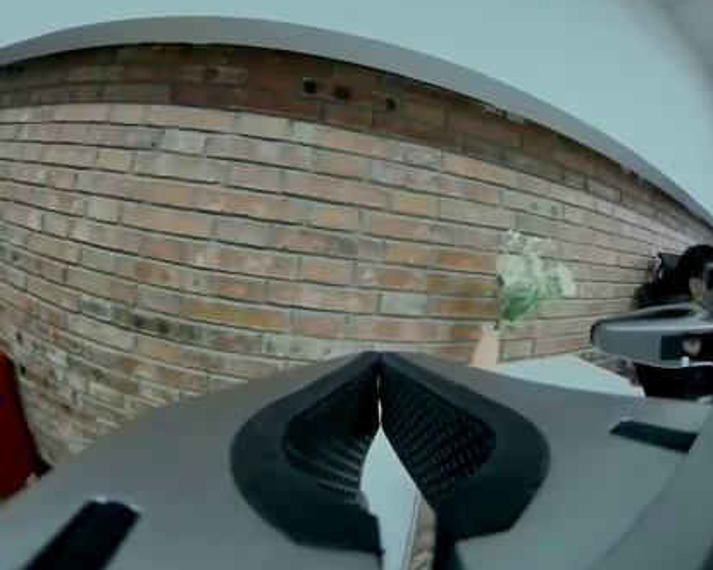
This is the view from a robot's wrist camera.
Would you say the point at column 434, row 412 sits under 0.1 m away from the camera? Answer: yep
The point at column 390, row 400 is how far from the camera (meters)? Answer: It's about 0.101 m away.
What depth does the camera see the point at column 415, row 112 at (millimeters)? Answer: That's 512 mm.
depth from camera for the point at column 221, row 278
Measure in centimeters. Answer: Depth: 52.2 cm.
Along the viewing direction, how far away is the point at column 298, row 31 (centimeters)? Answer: Roughly 34.1 cm from the viewpoint.
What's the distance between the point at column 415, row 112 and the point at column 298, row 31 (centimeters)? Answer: roughly 31.7 cm
